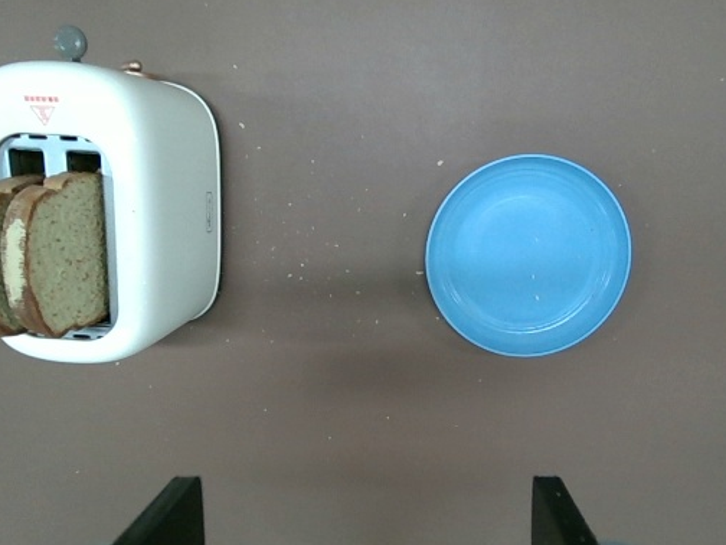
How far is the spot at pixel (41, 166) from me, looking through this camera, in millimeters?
443
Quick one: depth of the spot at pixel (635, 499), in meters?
0.593
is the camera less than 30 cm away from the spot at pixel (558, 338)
no
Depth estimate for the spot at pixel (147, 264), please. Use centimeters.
42.6
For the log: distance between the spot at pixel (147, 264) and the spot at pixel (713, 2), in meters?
0.544
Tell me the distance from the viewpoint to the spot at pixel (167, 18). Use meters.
0.538
